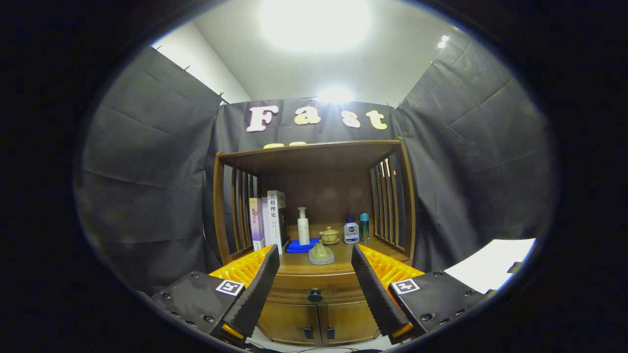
- 36 cm — is the spot at pixel <327, 200> closer than that to the camera?
1. No
2. Yes
- 1
- Give the depth of the countertop near <299, 264> relative to the camera.
1. 42.5 cm
2. 22.6 cm
- 1
- Depth estimate for the shut drawer near <314, 291>, please.
1. 67.1 cm
2. 32.4 cm
- 2
- I need to know: is the spot at pixel <312, 136> nearer the camera than the spot at pixel <404, 254> is?
1. Yes
2. No
- 2
- the depth at the spot at pixel <435, 224>?
1. 42.4 cm
2. 21.4 cm
3. 83.9 cm
- 3
- Give me the range from the camera to the spot at pixel <340, 143>.
1. 9.5 cm
2. 19.9 cm
3. 41.6 cm
- 3
- What's the 3D distance the shut drawer near <314, 291> to the countertop near <299, 264>?
1. 11.8 cm
2. 25.0 cm
- 1
